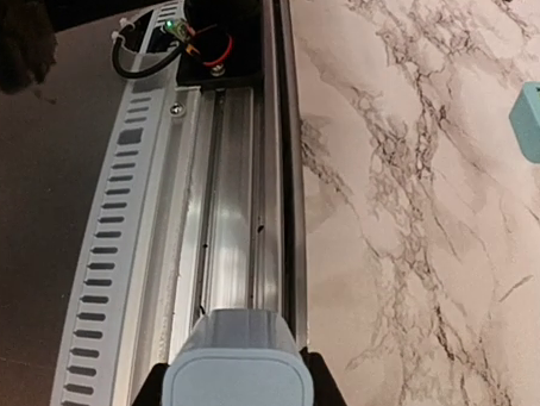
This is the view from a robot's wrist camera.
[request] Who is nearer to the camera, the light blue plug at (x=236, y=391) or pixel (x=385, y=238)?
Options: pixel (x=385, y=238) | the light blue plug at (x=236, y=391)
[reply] the light blue plug at (x=236, y=391)
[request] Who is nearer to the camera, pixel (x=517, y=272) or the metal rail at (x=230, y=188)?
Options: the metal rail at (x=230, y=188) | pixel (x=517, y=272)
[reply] pixel (x=517, y=272)
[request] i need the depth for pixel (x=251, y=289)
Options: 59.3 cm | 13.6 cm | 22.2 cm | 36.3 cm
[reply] 22.2 cm
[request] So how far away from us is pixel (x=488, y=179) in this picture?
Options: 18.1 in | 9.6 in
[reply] 9.6 in
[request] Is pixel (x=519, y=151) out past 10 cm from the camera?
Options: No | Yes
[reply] Yes
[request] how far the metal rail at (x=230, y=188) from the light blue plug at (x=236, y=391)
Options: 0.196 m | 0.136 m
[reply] 0.196 m
